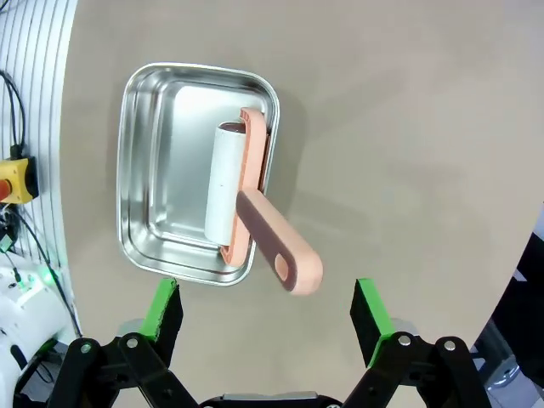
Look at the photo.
Is it the surface at (184, 287) or the pan at (140, 170) that's farther from the camera?
Answer: surface at (184, 287)
Is it the surface at (405, 73) or the surface at (419, 220) that's farther from the camera?
Answer: surface at (419, 220)
distance camera the surface at (113, 61)
(in mm)
Answer: 259
Need depth of the surface at (521, 183) from the camera. (in mm)
Answer: 280
How far away from the viewer does the surface at (360, 73) sit (mm)?
Answer: 257
Measure the straight-line distance from the surface at (113, 61) to the pan at (140, 170). (in mm)
Answer: 120
How far back from the lens is the surface at (161, 155) (mm)?
Answer: 290
